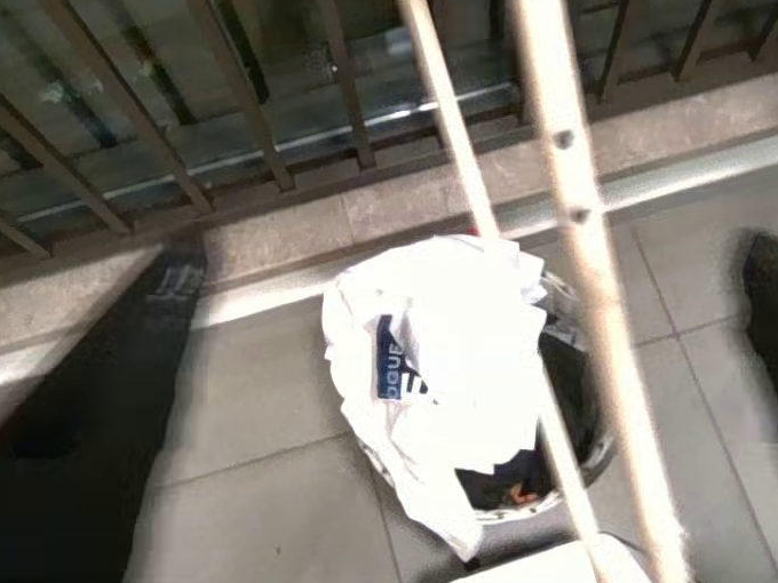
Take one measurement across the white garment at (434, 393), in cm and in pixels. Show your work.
Actual span ≈ 39.2 cm
Opposite edges: (434, 238), (434, 530)
Span in pixels = 530 - 238 = 292 px
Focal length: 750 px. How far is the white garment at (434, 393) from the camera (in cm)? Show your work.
Distance = focal length · actual span / span in pixels = 750 · 39.2 / 292 = 100.7 cm
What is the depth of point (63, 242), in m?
1.162
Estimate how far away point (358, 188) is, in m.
1.214
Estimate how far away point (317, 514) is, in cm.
133.5
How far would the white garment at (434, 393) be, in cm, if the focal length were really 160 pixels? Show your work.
Distance = focal length · actual span / span in pixels = 160 · 39.2 / 292 = 21.5 cm
